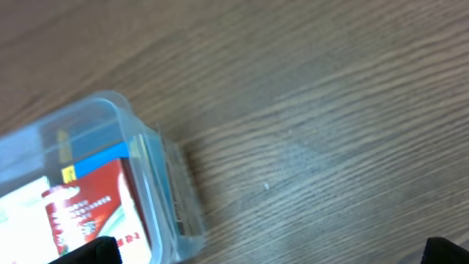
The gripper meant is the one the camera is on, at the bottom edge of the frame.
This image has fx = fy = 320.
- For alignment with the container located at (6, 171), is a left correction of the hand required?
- Yes
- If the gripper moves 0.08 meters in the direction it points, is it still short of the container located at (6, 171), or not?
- Yes
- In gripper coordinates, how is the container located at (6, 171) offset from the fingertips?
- 0.214 meters to the left; 0.061 meters down; 0.151 meters forward
